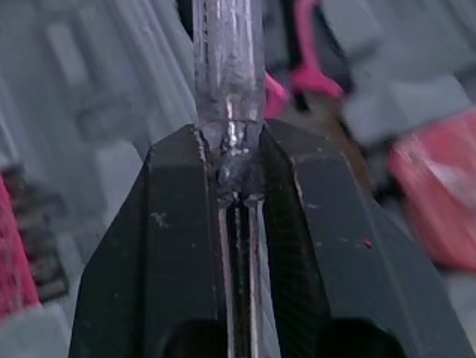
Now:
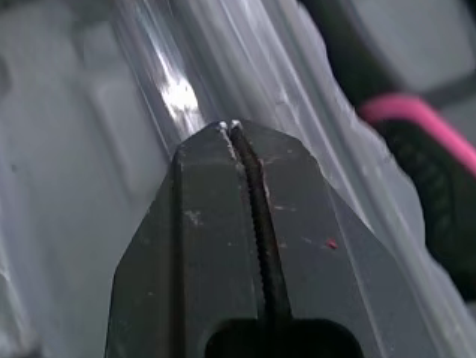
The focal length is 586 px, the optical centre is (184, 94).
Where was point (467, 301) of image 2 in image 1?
hidden
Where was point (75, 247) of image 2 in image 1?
[39, 115]
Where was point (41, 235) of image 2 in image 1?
[20, 110]
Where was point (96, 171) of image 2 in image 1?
[49, 75]
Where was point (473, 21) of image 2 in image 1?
out of view
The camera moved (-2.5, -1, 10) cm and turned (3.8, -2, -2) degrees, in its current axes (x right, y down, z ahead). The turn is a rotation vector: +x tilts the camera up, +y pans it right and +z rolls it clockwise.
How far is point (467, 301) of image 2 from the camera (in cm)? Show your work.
In image 1: hidden, so can't triangulate
Estimated depth ≈ 11.0 cm
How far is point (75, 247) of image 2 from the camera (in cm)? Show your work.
In image 1: (39, 115)
Lens distortion: small
Without the rotation = (39, 115) rotated by (-3.8, 2, 2) degrees = (59, 149)
Disparity in y = 149 − 247 = -98 px
Pixels from centre = 149 − 94 = 55 px
Depth = (focal length × move down − pixels from centre × move ahead) / disparity = (586 × (-1) − 55 × 10) / (-98) = (-586 − 550) / (-98) = -1136 / (-98) = 11.6 cm
